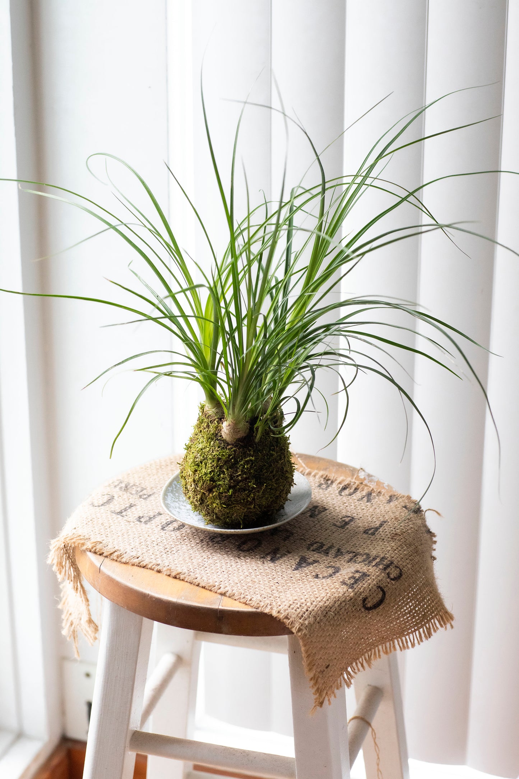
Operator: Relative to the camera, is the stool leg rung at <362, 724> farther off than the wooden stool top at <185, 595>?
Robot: Yes
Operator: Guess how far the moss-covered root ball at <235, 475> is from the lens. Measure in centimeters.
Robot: Around 88.3 centimeters
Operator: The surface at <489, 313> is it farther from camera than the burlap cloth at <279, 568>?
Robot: Yes
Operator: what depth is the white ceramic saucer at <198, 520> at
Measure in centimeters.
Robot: Around 91.2 centimeters
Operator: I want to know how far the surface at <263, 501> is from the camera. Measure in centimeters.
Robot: Around 89.4 centimeters
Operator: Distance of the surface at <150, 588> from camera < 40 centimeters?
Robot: No
